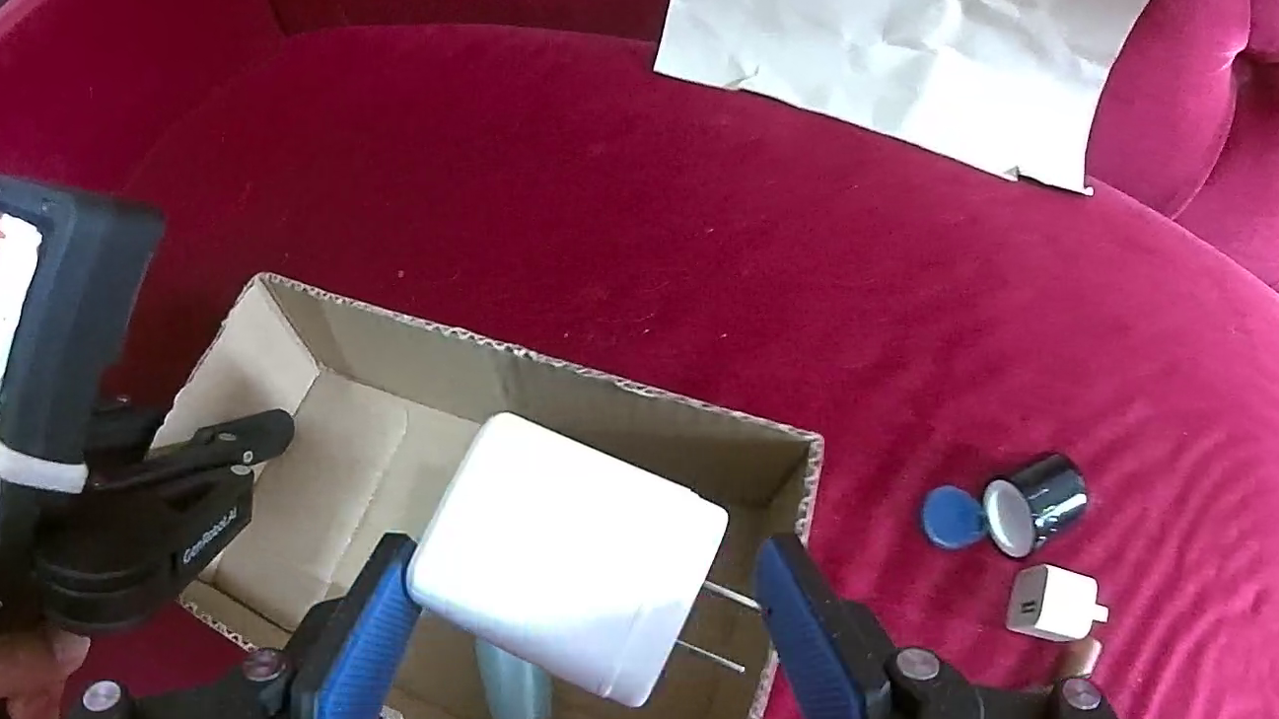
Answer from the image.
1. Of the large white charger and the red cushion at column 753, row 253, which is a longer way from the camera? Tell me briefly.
Looks like the red cushion.
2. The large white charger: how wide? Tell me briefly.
5.0 centimeters or so.
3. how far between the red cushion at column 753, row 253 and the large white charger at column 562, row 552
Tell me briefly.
About 21.5 centimeters.
